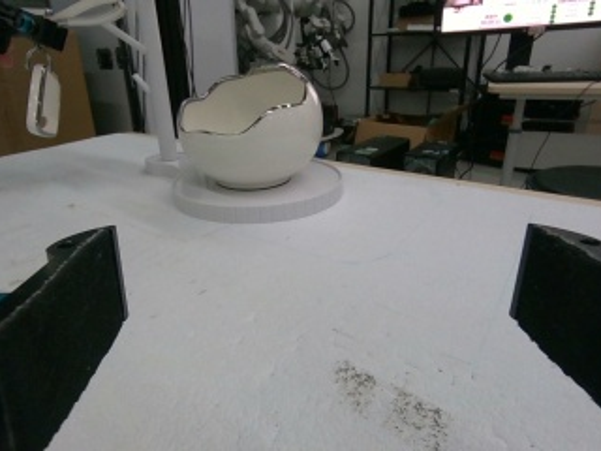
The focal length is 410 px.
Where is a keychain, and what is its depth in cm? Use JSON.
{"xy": [46, 87], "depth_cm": 38.3}
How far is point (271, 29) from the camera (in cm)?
283.4
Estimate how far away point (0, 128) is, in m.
1.57
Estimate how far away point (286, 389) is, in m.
0.17
